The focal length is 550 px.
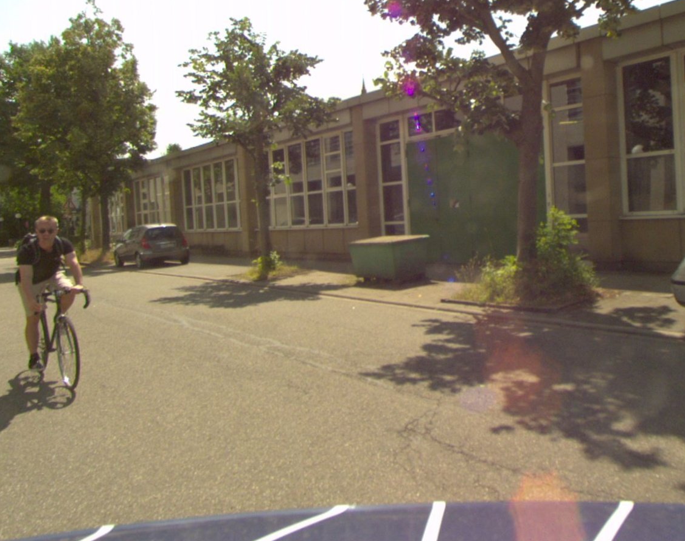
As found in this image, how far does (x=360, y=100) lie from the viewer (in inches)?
629

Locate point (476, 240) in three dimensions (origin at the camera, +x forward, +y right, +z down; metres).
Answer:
(13.62, 3.45, -0.77)

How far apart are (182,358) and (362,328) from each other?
242 cm

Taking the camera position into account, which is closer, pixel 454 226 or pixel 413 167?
pixel 454 226

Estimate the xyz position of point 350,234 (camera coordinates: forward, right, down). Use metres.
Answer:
(17.81, 0.39, -1.17)

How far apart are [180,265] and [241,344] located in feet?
52.3

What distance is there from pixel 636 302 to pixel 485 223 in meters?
5.90

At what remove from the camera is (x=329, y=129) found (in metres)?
17.4

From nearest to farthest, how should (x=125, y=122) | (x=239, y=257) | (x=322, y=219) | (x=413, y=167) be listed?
(x=413, y=167) < (x=322, y=219) < (x=239, y=257) < (x=125, y=122)

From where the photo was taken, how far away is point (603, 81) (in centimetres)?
975

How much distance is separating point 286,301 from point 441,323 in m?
4.22

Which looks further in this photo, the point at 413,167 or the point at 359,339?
the point at 413,167

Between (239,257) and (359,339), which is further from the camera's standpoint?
(239,257)

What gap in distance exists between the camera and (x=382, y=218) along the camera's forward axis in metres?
16.5

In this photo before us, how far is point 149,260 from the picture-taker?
21.4 meters

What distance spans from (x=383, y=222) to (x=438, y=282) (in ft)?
16.6

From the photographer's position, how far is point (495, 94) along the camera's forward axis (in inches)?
335

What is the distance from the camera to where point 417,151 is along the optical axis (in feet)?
48.9

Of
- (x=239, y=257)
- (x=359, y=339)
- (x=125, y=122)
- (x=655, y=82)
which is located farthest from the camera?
(x=125, y=122)

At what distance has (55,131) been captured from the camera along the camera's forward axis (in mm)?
25148

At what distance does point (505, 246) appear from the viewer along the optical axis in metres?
12.8

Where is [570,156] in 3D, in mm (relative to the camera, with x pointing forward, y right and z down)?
(25239, 11256, -5541)

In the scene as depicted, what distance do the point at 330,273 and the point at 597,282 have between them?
7516 millimetres
